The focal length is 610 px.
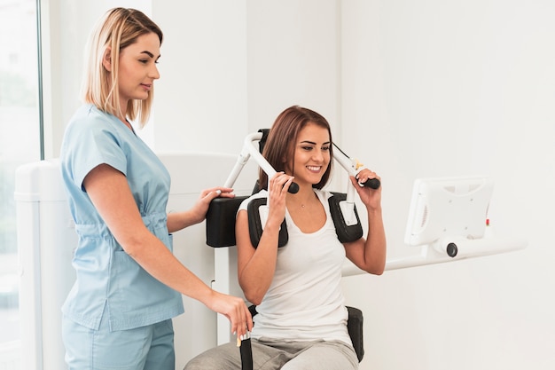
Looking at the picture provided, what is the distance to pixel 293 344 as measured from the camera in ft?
5.16

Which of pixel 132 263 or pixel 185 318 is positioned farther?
pixel 185 318

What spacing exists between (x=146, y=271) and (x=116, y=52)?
20.1 inches

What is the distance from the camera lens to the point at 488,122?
2287mm

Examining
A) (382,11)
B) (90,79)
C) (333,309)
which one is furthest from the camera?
(382,11)

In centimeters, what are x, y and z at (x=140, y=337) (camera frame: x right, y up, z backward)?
(-32, -36, -142)

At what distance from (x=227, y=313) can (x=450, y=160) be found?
1.39m

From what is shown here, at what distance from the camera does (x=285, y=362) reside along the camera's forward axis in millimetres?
1546

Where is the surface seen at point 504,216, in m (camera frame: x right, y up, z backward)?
(0.85, -0.12, -2.26)

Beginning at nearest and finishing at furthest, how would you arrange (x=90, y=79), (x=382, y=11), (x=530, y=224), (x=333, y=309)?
(x=90, y=79) < (x=333, y=309) < (x=530, y=224) < (x=382, y=11)

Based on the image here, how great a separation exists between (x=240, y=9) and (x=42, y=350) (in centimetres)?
146

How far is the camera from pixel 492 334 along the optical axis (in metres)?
2.33

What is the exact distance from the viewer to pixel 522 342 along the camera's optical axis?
7.36ft

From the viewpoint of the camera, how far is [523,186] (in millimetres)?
2197

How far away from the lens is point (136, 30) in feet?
4.62

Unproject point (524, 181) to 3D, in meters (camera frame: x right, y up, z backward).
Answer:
(0.89, 0.01, -2.19)

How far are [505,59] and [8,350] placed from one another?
2.24 metres

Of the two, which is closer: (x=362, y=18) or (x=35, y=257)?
(x=35, y=257)

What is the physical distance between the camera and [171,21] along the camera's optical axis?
2.33 meters

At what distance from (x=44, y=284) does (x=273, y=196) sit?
2.06ft

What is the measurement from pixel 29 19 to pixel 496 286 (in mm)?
2174

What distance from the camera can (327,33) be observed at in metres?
2.75

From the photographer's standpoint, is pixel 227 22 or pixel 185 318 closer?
pixel 185 318
